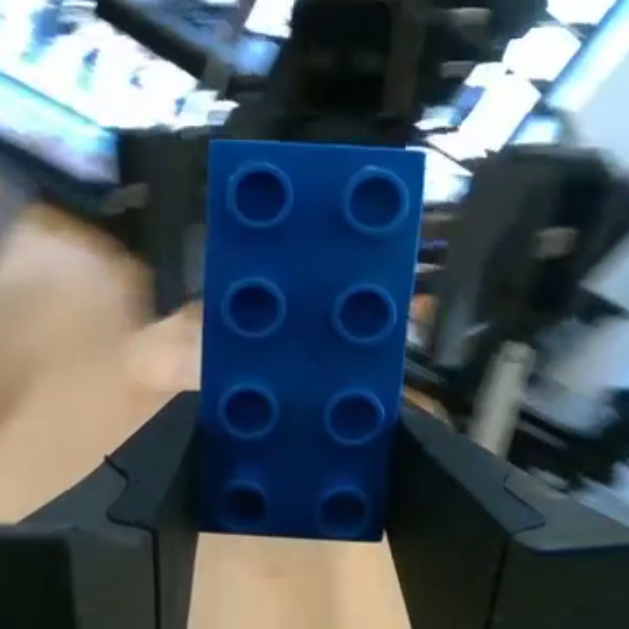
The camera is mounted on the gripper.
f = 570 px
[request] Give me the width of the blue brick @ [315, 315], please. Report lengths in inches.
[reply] approximately 1.2in
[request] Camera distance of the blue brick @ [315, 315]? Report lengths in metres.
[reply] approximately 0.088m
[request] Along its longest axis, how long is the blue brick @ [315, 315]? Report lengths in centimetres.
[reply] approximately 6.3cm
